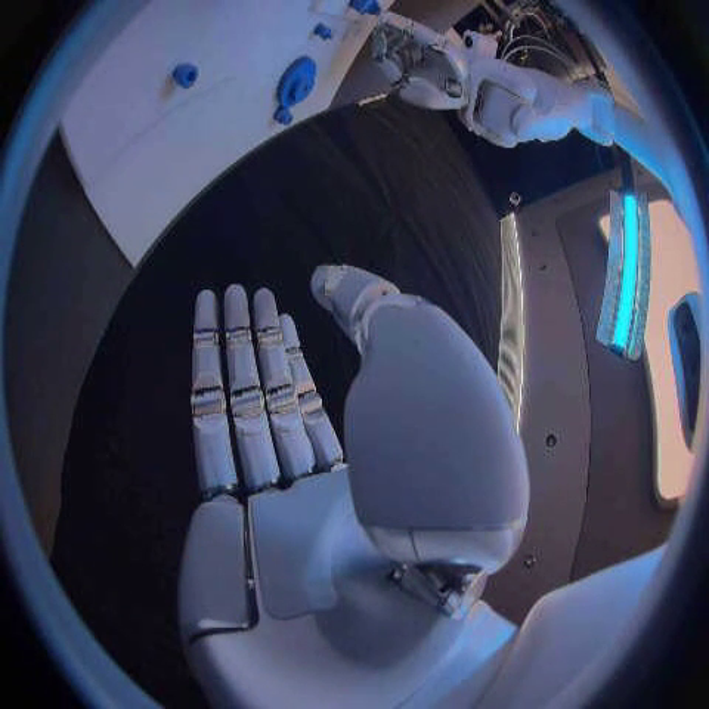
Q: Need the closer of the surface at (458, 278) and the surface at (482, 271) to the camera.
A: The surface at (458, 278)
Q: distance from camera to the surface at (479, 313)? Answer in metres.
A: Around 1.32 metres
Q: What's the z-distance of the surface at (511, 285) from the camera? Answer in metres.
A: Around 1.68 metres
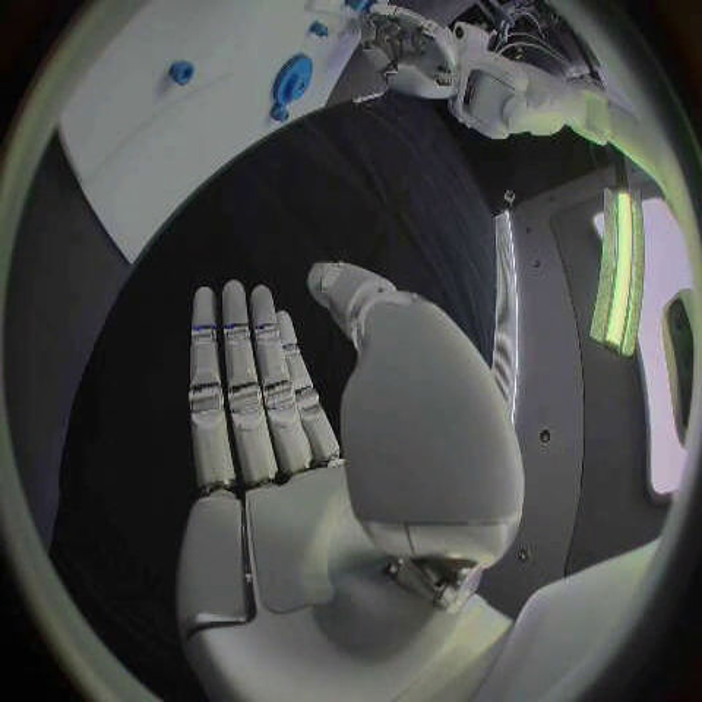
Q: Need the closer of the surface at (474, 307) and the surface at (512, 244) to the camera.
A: The surface at (474, 307)
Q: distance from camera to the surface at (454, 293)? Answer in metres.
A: Around 1.12 metres
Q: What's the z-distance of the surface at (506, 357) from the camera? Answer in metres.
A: Around 1.45 metres
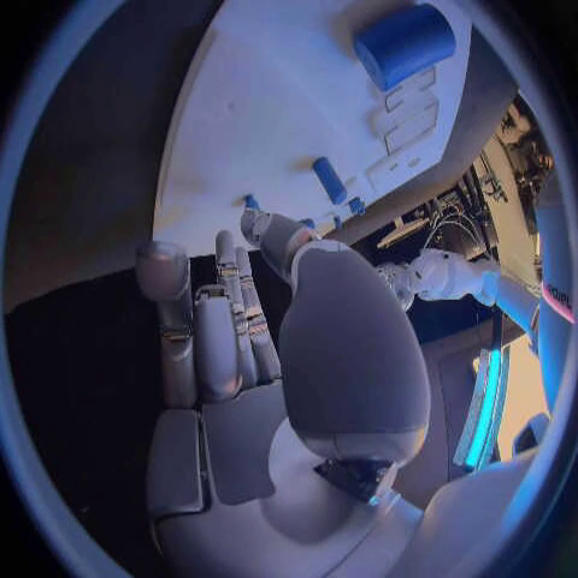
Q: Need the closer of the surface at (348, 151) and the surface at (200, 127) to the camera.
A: The surface at (200, 127)
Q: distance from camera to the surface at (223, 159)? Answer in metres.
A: Around 0.11 metres
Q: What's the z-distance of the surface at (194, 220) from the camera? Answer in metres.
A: Around 0.15 metres
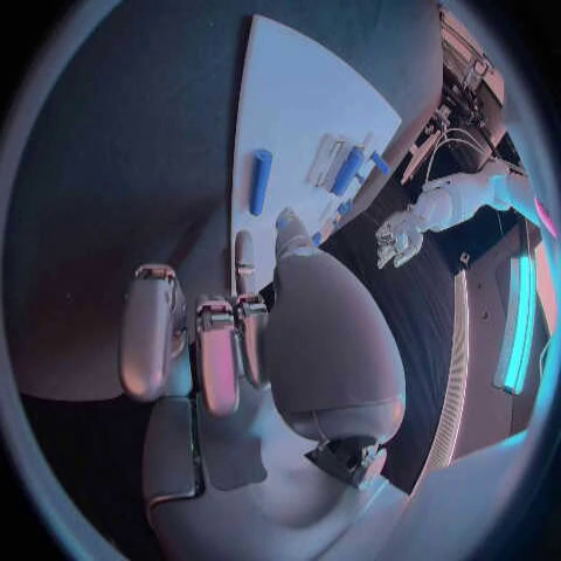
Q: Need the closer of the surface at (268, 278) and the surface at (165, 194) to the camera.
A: The surface at (165, 194)
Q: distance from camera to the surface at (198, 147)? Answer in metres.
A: Around 0.09 metres
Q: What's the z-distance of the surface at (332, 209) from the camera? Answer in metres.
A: Around 0.34 metres
